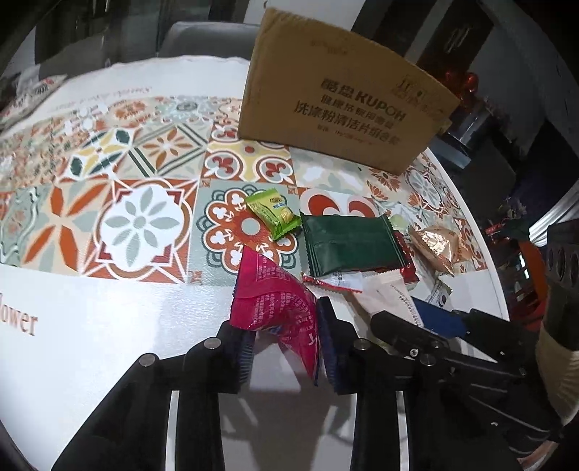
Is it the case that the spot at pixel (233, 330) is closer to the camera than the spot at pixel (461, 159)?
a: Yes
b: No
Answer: a: Yes
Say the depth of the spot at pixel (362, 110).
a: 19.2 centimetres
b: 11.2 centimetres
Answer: a: 19.2 centimetres
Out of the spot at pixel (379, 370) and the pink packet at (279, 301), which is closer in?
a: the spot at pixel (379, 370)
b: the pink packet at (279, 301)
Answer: a: the spot at pixel (379, 370)
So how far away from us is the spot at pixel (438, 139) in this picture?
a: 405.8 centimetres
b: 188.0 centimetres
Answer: b: 188.0 centimetres
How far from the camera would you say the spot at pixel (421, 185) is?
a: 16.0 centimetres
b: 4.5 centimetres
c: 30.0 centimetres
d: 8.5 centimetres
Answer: c: 30.0 centimetres
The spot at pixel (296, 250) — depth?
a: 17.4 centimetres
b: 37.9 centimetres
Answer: a: 17.4 centimetres
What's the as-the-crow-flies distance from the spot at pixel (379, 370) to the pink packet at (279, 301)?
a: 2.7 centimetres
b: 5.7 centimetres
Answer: b: 5.7 centimetres
